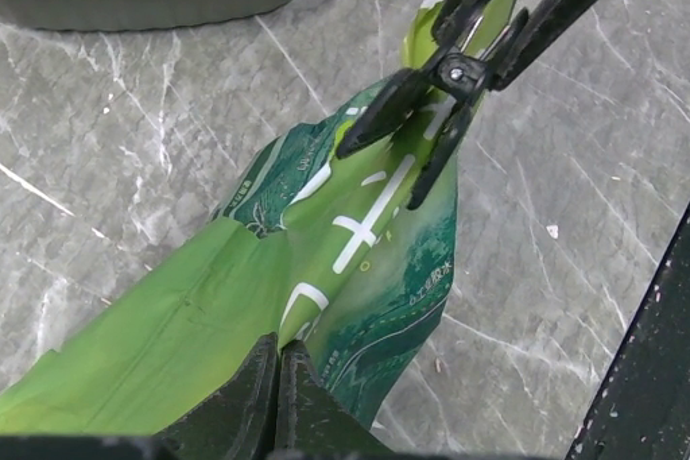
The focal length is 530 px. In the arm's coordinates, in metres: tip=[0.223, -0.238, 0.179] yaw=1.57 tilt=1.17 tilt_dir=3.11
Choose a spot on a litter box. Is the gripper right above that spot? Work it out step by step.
Litter box: pixel (51, 0)
Where the gripper would land: (284, 350)
Error right in the image ≈ -0.140 m
Error up in the image ≈ 0.224 m
Image right, in the arm's axes = (cos(yaw), sin(yaw)) = (cos(1.57), sin(1.57)) = (0.001, 1.000)
Image up, in the arm's axes = (-sin(yaw), cos(yaw)) = (-1.000, 0.001)
Move = error right · image right + error up · image up = -0.140 · (0.001, 1.000) + 0.224 · (-1.000, 0.001) = (-0.224, -0.140) m
Goal = tip + move = (0.223, -0.238) + (-0.224, -0.140) = (-0.001, -0.378) m
Distance to move = √((-0.224)² + (-0.140)²) = 0.264 m
Lined up (within 0.02 m)? 0.264 ≥ 0.02, so no
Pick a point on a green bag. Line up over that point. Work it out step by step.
Green bag: pixel (314, 256)
Where the gripper would land: (284, 350)
Error right in the image ≈ 0.006 m
Error up in the image ≈ 0.023 m
Image right, in the arm's axes = (cos(yaw), sin(yaw)) = (cos(1.57), sin(1.57)) = (0.001, 1.000)
Image up, in the arm's axes = (-sin(yaw), cos(yaw)) = (-1.000, 0.001)
Move = error right · image right + error up · image up = 0.006 · (0.001, 1.000) + 0.023 · (-1.000, 0.001) = (-0.023, 0.006) m
Goal = tip + move = (0.223, -0.238) + (-0.023, 0.006) = (0.200, -0.232) m
Distance to move = √((-0.023)² + 0.006²) = 0.024 m
Already lined up (within 0.02 m)? 0.024 ≥ 0.02, so no
